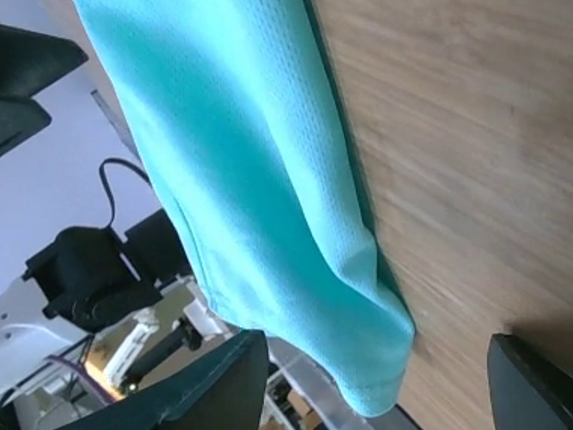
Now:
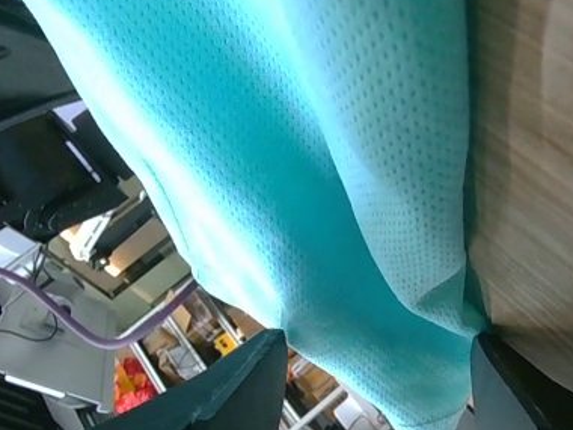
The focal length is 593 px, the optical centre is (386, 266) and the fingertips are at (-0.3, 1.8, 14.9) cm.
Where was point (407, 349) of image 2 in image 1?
[350, 325]
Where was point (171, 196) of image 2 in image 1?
[193, 230]
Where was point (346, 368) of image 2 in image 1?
[304, 335]
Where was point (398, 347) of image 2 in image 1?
[343, 323]
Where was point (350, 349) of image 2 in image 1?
[307, 319]
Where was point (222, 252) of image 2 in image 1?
[228, 272]
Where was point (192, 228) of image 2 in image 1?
[208, 259]
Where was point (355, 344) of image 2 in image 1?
[310, 315]
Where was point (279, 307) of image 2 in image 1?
[264, 301]
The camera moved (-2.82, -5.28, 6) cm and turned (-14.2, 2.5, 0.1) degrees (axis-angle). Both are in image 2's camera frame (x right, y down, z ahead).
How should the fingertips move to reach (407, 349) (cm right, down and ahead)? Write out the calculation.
Match in image 1: (350, 325)
Lens distortion: small
Without the rotation = (350, 325) rotated by (14.2, -2.5, -0.1) degrees = (323, 177)
Disparity in y = 177 - 349 = -172 px
Pixels from centre = 177 - 266 = -89 px
Depth = (focal length · move down - pixels from centre · move ahead) / disparity = (593 · (-5.28) - (-89) · 6) / (-172) = (-3131.04 - (-534)) / (-172) = -2597.04 / (-172) = 15.1 cm
Right of the camera = (x - centre x) · depth / focal length = (407 - 386) · 15.1 / 593 = 0.5 cm
Down from the camera = (y - centre y) · depth / focal length = (349 - 266) · 15.1 / 593 = 2.1 cm
From the fingertips = (right, down, depth) - fingertips = (0.5, 2.1, 15.1) - (-0.3, 1.8, 14.9) = (0.8, 0.3, 0.2) cm
Would closing now pinch that exact spot? yes
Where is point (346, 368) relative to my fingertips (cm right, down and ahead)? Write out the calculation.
Match in image 1: (304, 335)
Lens distortion: small
Without the rotation = (304, 335) rotated by (14.2, -2.5, -0.1) degrees = (277, 187)
Disparity in y = 187 - 368 = -181 px
Pixels from centre = 187 - 266 = -79 px
Depth = (focal length · move down - pixels from centre · move ahead) / disparity = (593 · (-5.28) - (-79) · 6) / (-181) = (-3131.04 - (-474)) / (-181) = -2657.04 / (-181) = 14.7 cm
Right of the camera = (x - centre x) · depth / focal length = (346 - 386) · 14.7 / 593 = -1.0 cm
Down from the camera = (y - centre y) · depth / focal length = (368 - 266) · 14.7 / 593 = 2.5 cm
From the fingertips = (right, down, depth) - fingertips = (-1.0, 2.5, 14.7) - (-0.3, 1.8, 14.9) = (-0.7, 0.7, -0.2) cm
Would closing now pinch that exact spot? yes
